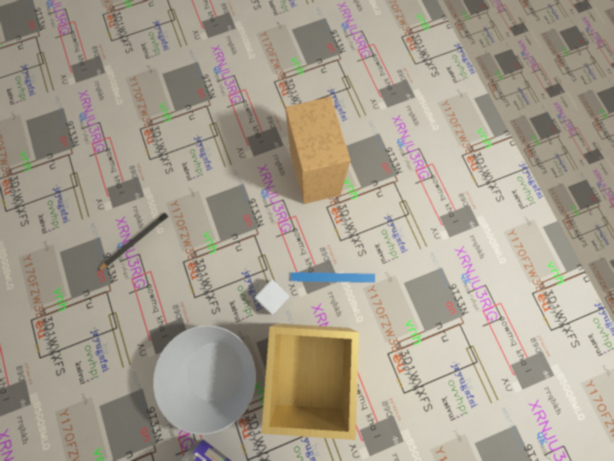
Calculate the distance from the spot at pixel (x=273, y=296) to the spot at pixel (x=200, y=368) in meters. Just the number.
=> 0.11
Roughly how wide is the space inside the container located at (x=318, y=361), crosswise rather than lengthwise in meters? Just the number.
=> 0.07
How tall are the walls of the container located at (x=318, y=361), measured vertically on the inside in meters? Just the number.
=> 0.08
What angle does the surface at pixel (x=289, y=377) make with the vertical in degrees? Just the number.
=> 90
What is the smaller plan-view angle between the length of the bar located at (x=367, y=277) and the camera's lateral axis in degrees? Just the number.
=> 1
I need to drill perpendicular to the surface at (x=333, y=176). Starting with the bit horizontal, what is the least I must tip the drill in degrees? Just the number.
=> 0
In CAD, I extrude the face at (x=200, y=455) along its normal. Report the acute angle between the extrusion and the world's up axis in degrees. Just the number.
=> 66
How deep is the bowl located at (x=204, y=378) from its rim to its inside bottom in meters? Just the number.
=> 0.04
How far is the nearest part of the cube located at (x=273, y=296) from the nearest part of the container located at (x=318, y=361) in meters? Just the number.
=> 0.01
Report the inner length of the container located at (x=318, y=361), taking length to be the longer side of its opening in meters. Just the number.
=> 0.08
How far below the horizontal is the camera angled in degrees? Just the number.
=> 78
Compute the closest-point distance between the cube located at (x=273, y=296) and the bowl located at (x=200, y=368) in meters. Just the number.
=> 0.04
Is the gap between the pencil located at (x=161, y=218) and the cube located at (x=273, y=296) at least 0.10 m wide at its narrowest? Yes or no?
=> yes
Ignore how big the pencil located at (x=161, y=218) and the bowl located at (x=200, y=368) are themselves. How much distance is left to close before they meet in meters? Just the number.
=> 0.13
